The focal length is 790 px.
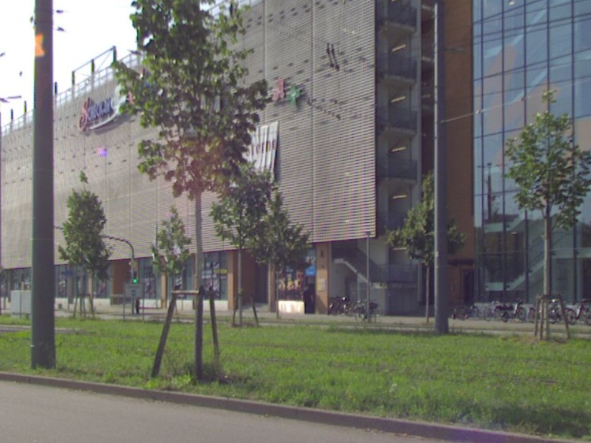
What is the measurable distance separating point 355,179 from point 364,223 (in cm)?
280

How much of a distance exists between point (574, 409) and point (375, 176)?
39.9 meters

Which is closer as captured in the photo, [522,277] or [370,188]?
[522,277]

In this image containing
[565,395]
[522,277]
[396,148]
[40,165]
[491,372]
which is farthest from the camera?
[396,148]

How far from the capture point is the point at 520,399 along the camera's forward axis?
9.43 meters

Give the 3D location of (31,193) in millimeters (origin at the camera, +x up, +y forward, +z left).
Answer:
(445, 12706, 4336)

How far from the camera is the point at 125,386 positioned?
33.8ft

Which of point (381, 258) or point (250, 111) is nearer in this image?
point (250, 111)

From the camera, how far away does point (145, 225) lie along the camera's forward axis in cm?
7004

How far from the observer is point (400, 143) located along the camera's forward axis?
50771 mm

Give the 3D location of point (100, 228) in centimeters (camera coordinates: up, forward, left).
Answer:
(-31, 3626, 912)

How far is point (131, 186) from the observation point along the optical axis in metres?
72.9

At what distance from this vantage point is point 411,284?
4868 cm

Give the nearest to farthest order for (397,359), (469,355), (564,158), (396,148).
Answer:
(397,359)
(469,355)
(564,158)
(396,148)

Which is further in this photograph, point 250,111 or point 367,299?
point 367,299

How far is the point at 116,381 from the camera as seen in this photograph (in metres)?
10.8

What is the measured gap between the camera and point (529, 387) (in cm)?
1224

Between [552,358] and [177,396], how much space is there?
1047 cm

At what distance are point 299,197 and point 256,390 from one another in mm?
43204

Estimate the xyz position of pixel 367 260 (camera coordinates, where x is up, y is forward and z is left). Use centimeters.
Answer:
(-243, 5024, -447)

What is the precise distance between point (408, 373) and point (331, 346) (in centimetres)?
697

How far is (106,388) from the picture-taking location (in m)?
10.1

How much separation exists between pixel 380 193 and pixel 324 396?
4122 cm
